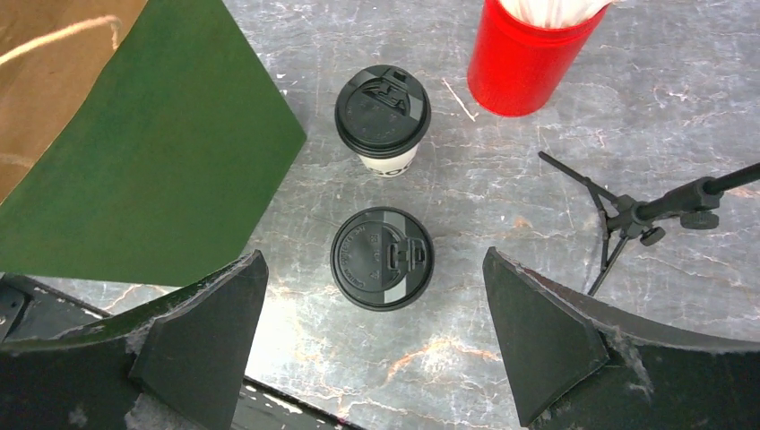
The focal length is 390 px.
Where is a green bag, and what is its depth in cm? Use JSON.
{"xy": [151, 142], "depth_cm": 26.0}
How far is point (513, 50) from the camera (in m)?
0.354
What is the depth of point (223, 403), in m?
0.108
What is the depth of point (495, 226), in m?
0.438
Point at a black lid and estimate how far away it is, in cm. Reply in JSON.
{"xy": [381, 253], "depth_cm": 32.3}
